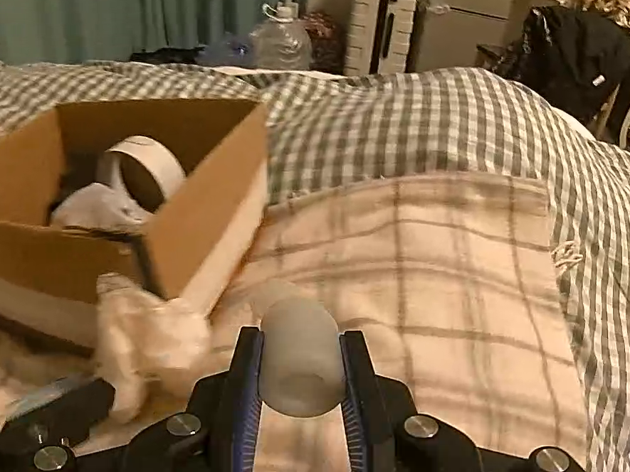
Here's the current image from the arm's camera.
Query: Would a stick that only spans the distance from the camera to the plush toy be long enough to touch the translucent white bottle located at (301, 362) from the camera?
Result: yes
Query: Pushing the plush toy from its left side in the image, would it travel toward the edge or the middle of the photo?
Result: the middle
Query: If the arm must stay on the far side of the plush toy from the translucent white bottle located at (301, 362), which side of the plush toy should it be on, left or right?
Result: left
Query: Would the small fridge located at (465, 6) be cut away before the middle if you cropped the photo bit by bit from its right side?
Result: yes
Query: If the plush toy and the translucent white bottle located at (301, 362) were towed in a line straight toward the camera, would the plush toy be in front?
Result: no
